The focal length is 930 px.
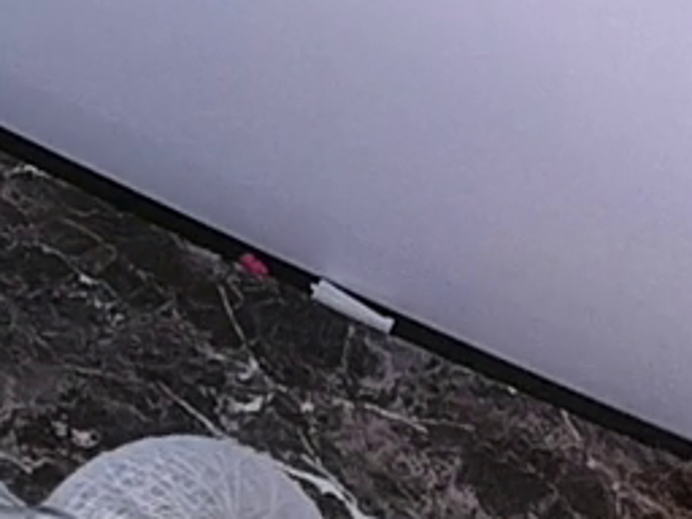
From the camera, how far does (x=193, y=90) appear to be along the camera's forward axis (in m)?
0.580

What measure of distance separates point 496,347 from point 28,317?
0.347m

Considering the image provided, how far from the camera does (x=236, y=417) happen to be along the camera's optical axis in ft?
1.826

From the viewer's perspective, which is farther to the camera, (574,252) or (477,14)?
(574,252)

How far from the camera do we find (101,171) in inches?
25.32

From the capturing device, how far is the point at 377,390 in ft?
2.016

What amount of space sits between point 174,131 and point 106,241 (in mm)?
87

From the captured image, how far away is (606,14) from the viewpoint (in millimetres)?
496

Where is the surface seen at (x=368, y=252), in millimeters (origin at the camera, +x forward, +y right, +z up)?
(653, 16, 5)

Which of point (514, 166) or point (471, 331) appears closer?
point (514, 166)

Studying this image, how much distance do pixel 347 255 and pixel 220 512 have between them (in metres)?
0.529

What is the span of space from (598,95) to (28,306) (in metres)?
0.363

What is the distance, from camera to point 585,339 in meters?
0.677

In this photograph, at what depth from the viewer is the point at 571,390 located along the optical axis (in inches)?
28.12

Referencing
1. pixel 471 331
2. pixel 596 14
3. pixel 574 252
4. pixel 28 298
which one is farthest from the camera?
pixel 471 331

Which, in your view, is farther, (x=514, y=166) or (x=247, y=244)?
(x=247, y=244)

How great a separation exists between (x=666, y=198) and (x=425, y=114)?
16.7cm

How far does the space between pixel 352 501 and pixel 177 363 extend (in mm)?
137

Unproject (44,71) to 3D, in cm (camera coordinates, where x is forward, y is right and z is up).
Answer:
(59.0, -20.2, 12.5)

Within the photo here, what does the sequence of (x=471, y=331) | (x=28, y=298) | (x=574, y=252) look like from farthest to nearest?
(x=471, y=331) > (x=574, y=252) > (x=28, y=298)

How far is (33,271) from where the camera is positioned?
0.551 m

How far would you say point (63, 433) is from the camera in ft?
1.636

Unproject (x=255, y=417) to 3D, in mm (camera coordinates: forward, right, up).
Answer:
(563, -53, -97)
